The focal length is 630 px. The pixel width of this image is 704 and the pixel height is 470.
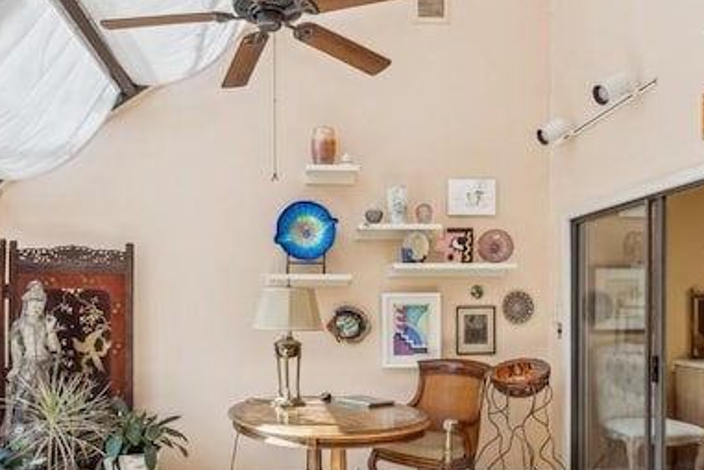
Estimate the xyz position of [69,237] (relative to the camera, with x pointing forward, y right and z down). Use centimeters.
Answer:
(475, -212, 3)

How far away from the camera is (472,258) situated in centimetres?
497

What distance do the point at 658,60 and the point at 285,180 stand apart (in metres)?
2.63

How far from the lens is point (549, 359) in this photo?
16.3ft

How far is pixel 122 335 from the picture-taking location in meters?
4.62

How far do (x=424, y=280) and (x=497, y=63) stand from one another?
183 cm

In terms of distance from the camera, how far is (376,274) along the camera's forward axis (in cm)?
494

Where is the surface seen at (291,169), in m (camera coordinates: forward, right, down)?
(4.96, -0.47, -0.49)

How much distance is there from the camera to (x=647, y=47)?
3.87m

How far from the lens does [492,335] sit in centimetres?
497

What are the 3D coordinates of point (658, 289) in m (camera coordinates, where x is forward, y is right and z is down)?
(3.65, 1.77, 0.32)

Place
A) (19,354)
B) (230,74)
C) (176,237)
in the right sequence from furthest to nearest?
(176,237), (19,354), (230,74)

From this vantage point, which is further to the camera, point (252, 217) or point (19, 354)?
point (252, 217)

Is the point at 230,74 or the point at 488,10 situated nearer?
the point at 230,74

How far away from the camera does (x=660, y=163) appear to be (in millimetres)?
3657

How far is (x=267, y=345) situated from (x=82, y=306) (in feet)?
4.52

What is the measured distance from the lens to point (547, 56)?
5269 millimetres

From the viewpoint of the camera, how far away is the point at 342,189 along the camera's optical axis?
4980 millimetres

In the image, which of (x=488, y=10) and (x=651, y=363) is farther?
(x=488, y=10)

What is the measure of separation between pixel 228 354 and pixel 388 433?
6.51 feet

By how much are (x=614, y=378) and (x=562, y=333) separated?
688 mm

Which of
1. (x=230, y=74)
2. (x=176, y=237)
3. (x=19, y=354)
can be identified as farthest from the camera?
(x=176, y=237)

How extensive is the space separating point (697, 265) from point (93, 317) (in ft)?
15.6
